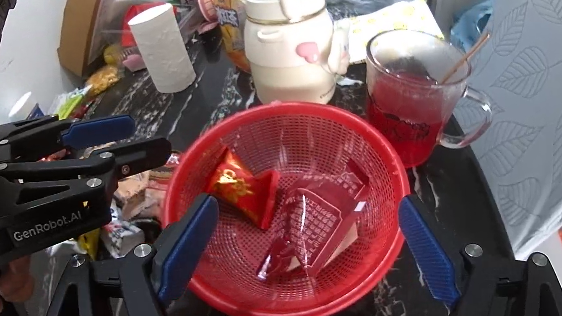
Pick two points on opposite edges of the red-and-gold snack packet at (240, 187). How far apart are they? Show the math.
True span ≈ 5.7 cm
Edge pixels: (212, 174), (274, 203)
Span in the image = sqrt((274 - 212)^2 + (203 - 174)^2) = 68 px
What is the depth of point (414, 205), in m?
0.098
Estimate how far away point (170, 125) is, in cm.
31.3
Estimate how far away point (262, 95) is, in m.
0.285
